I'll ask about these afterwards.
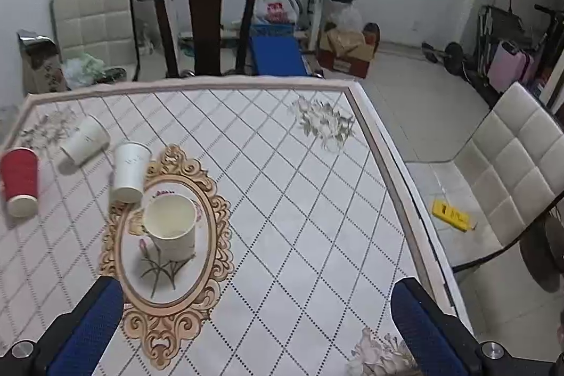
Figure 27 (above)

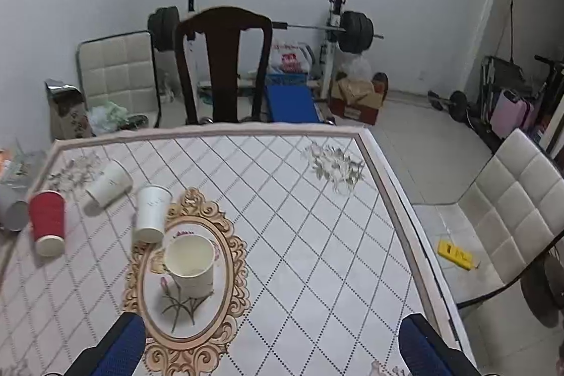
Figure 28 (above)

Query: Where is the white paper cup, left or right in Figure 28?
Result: Left.
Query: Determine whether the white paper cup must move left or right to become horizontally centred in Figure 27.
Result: Right.
